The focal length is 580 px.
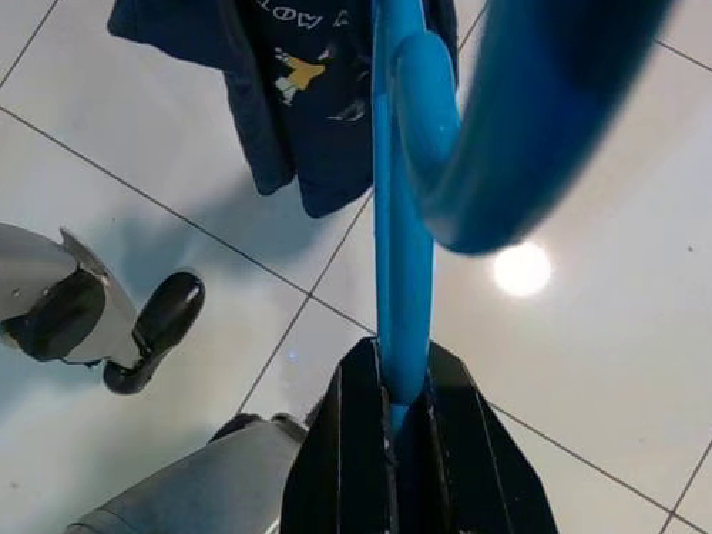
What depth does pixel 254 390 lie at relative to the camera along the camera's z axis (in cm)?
78.0

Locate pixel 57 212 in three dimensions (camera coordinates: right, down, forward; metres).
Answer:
(-0.429, -0.078, 0.821)

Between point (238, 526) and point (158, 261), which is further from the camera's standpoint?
point (158, 261)

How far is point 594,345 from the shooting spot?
779 millimetres

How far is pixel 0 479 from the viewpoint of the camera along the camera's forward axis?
79.8 cm

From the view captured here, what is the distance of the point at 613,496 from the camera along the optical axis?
2.502 ft

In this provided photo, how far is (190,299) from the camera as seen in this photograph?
30.60 inches

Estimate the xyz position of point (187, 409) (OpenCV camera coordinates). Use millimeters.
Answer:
(-233, 196, 787)

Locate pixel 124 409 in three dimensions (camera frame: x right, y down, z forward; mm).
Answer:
(-323, 199, 794)

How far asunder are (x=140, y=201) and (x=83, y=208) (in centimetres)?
8.6

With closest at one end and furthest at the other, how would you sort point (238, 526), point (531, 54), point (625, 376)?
point (531, 54) → point (238, 526) → point (625, 376)

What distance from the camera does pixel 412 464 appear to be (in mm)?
78

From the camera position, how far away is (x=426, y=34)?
9.5 cm

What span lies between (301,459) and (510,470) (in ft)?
0.091

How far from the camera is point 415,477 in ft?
0.254

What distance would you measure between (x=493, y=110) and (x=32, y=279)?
41.7 centimetres

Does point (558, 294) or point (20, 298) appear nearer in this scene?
point (20, 298)

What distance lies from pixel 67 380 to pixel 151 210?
270 millimetres

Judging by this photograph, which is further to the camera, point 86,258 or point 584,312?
point 584,312

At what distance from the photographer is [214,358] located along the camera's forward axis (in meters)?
0.790

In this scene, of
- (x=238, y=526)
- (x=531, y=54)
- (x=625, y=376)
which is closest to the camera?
(x=531, y=54)

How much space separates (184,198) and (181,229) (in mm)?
44

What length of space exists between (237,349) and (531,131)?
75.4 cm
